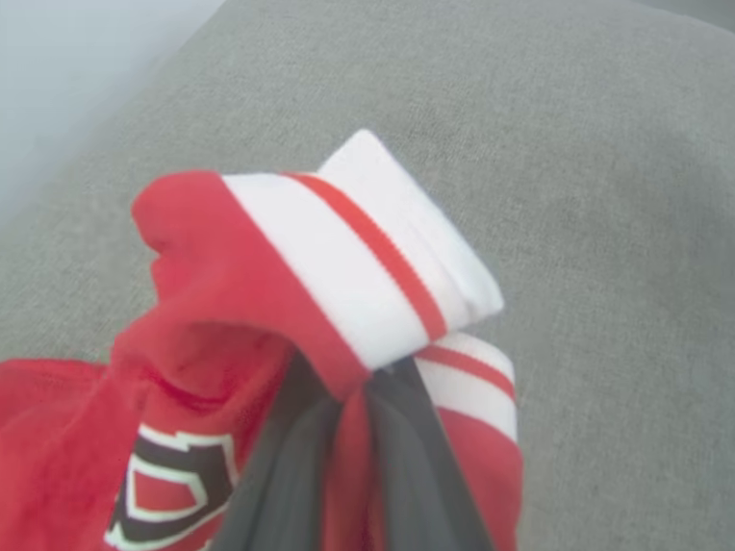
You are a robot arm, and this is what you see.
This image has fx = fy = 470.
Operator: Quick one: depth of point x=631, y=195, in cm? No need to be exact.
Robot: 30 centimeters
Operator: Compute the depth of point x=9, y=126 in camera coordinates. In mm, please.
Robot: 430 millimeters
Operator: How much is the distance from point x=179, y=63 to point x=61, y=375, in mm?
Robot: 279 millimeters
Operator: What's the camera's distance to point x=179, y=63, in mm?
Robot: 388 millimeters
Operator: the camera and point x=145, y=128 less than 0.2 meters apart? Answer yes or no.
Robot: no
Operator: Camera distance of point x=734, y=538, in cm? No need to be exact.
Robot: 20 centimeters
